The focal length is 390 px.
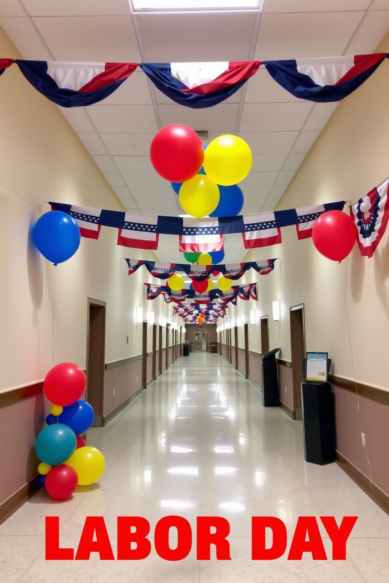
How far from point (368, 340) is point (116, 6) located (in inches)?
144

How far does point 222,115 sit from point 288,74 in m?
2.00

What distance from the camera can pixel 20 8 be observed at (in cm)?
311

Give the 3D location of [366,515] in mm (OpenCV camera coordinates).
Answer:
(1431, 1868, 3234)

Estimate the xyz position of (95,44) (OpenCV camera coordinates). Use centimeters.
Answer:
(-90, -223, 351)

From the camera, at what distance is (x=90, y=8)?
3.12 m

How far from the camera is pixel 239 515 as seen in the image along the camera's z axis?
324cm

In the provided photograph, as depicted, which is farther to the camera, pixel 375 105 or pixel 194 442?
pixel 194 442

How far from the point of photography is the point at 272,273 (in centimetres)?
897

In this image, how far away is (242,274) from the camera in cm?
823

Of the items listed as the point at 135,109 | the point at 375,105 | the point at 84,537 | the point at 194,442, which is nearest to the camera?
the point at 84,537

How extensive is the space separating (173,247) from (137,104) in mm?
7244

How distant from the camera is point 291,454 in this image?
5027 millimetres

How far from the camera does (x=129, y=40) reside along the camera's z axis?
11.4 ft

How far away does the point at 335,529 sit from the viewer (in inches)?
118

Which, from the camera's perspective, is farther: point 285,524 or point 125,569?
point 285,524

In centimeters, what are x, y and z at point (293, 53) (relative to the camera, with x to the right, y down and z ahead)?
(93, -224, 366)

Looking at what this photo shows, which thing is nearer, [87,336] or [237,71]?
[237,71]

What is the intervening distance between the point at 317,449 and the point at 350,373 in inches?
42.3

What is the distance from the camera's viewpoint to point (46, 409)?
13.6 ft

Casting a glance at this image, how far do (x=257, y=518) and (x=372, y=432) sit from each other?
1371 millimetres

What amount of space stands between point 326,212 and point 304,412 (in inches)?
96.5

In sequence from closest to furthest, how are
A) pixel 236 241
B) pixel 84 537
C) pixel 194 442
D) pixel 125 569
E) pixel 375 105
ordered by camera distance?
pixel 125 569 < pixel 84 537 < pixel 375 105 < pixel 194 442 < pixel 236 241
